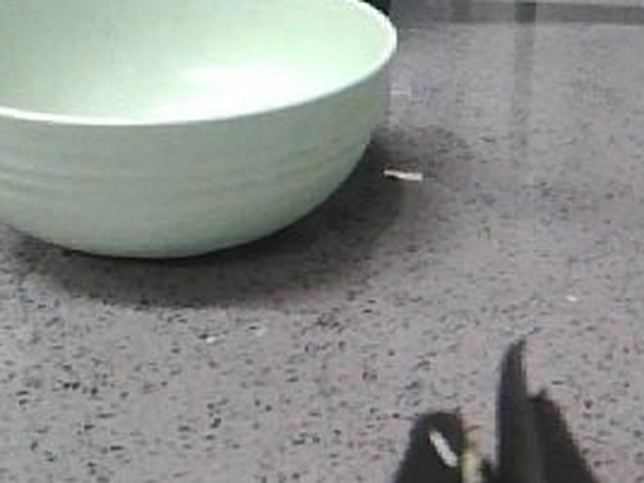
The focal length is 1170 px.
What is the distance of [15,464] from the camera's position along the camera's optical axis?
258 mm

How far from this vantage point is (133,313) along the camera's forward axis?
1.019 feet

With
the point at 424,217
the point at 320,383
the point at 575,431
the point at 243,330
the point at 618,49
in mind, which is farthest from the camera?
the point at 618,49

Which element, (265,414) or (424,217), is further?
(424,217)

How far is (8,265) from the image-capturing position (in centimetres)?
33.5

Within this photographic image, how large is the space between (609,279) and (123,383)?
0.423 ft

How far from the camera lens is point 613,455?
0.248m

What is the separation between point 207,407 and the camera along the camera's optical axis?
0.894ft

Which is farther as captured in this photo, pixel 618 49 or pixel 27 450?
pixel 618 49

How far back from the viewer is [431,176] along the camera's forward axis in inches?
14.94

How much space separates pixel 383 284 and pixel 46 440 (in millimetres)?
96

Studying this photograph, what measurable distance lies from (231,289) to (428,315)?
54 millimetres

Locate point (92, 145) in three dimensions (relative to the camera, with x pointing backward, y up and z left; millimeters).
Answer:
(-282, 22, 52)

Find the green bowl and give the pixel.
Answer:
[145, 106]

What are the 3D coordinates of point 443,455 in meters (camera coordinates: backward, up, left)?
(-0.102, -0.018, -0.010)

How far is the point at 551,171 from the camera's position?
0.380 meters

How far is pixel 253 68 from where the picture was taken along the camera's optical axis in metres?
0.397

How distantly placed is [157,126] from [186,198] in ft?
0.074
